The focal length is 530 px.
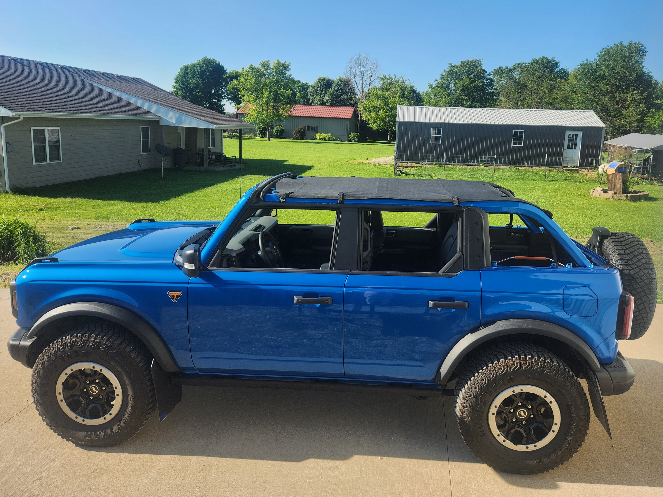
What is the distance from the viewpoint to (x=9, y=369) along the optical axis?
16.2 feet

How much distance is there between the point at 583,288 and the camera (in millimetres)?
3407

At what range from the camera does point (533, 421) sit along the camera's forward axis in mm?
3487

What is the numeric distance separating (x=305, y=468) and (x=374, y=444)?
568 mm

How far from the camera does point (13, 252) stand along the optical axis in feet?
30.1

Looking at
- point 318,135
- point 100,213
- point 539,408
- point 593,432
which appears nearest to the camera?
point 539,408

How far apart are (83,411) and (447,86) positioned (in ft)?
243

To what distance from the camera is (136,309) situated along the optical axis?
3.63m

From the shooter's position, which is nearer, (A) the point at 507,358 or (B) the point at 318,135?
(A) the point at 507,358

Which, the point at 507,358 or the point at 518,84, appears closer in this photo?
the point at 507,358

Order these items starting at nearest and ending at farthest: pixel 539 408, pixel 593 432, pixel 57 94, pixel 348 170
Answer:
1. pixel 539 408
2. pixel 593 432
3. pixel 57 94
4. pixel 348 170

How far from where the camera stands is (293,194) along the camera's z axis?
3.79 metres

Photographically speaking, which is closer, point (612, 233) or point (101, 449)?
point (101, 449)

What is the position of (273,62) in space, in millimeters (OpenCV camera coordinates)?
(-6727, -21746, 62061)

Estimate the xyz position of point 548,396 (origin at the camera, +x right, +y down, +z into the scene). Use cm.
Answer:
(140, 96, 344)

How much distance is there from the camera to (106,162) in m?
21.2

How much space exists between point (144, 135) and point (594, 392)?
24045 millimetres

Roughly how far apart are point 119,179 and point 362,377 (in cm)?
1942

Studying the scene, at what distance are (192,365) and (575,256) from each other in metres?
2.74

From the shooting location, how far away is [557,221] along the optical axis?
14.4 metres

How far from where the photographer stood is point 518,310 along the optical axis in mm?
3424

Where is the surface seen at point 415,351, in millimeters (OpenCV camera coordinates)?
(557, 684, 3539)

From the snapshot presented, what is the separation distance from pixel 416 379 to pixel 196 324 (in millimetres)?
1552
